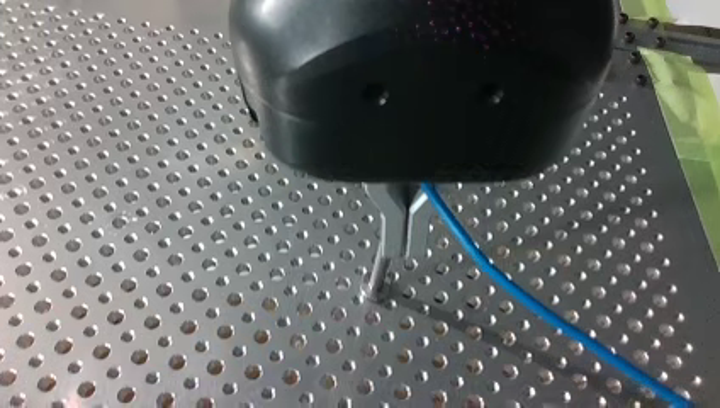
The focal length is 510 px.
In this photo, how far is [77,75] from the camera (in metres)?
0.386

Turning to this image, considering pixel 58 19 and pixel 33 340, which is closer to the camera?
pixel 33 340

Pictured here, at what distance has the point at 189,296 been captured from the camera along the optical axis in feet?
0.972

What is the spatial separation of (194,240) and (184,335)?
61mm

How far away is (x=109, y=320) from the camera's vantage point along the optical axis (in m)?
0.287

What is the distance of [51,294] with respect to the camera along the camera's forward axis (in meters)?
0.288

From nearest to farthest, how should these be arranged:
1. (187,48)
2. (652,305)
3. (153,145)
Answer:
(652,305) < (153,145) < (187,48)

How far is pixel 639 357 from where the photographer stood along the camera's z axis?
30.4cm

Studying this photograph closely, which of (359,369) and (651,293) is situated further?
(651,293)

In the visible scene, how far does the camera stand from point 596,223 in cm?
35.7

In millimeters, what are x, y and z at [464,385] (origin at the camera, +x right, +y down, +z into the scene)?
(54, 91, 285)

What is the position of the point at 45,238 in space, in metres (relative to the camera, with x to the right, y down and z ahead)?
(-0.192, 0.011, 0.310)

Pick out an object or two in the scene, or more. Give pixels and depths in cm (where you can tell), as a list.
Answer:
- blue cable (515, 291)
- thin upright post (374, 277): 29.5 cm

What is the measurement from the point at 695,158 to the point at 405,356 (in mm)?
288

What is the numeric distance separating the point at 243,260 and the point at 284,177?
0.069 meters

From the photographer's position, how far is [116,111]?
0.368 meters

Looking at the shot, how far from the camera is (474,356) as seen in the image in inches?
11.59

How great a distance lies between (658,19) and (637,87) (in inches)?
4.39
